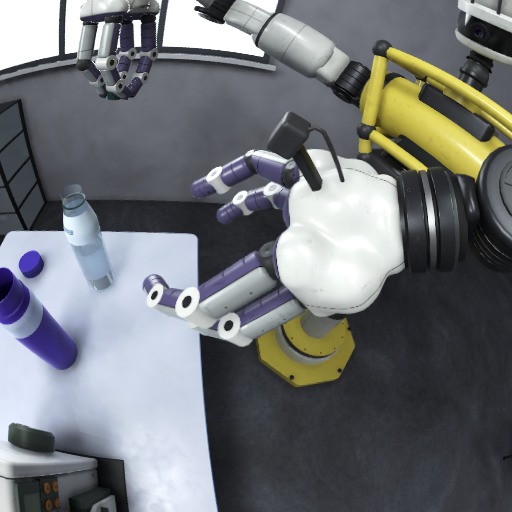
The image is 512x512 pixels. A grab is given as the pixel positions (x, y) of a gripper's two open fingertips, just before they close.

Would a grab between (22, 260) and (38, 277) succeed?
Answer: Yes

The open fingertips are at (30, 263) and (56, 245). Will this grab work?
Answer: No

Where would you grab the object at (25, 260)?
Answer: [[19, 276], [45, 256]]

